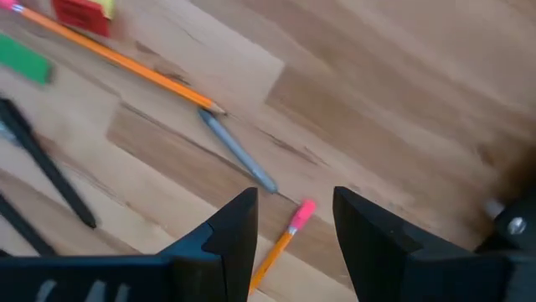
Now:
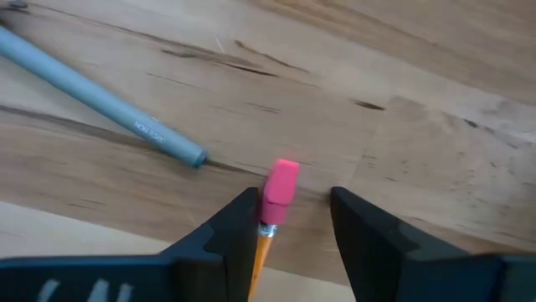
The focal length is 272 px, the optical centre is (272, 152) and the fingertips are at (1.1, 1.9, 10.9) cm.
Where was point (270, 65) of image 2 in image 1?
[315, 159]
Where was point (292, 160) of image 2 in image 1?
[313, 201]
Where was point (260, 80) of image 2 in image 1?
[309, 164]
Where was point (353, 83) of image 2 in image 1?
[349, 176]
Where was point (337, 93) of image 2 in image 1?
[342, 178]
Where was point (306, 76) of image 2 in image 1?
[328, 167]
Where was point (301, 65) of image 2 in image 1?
[327, 162]
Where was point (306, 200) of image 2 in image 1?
[316, 222]
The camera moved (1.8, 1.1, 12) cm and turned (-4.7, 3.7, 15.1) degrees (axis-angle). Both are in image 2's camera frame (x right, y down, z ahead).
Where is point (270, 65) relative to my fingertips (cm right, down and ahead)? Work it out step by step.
In image 1: (315, 159)
Lens distortion: small
Corrected for the turn = (315, 159) rotated by (4.7, -3.7, -15.1) degrees = (295, 128)
Shift in y = 128 - 65 = 63 px
Pixels from centre = 128 - 152 = -24 px
Depth = (focal length * move down - pixels from centre * move ahead) / shift = (272 * 1.1 - (-24) * 12) / 63 = (299.2 - (-288)) / 63 = 587.2 / 63 = 9.3 cm
Right of the camera = (x - centre x) * depth / focal length = (270 - 272) * 9.3 / 272 = -0.1 cm
Down from the camera = (y - centre y) * depth / focal length = (65 - 152) * 9.3 / 272 = -3.0 cm
From the fingertips = (right, down, depth) - fingertips = (-0.1, -3.0, 9.3) - (1.1, 1.9, 10.9) = (-1.2, -4.9, -1.6) cm
Between the fingers? no
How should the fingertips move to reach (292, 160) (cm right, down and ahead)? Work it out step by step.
In image 1: (313, 201)
Lens distortion: small, but the point shifts too little to triangulate reliably
Estimated depth ~ 10.2 cm
Right of the camera = (x - centre x) * depth / focal length = (292 - 272) * 10.2 / 272 = 0.8 cm
Down from the camera = (y - centre y) * depth / focal length = (160 - 152) * 10.2 / 272 = 0.3 cm
From the fingertips = (right, down, depth) - fingertips = (0.8, 0.3, 10.2) - (1.1, 1.9, 10.9) = (-0.3, -1.6, -0.7) cm
Between the fingers? maybe
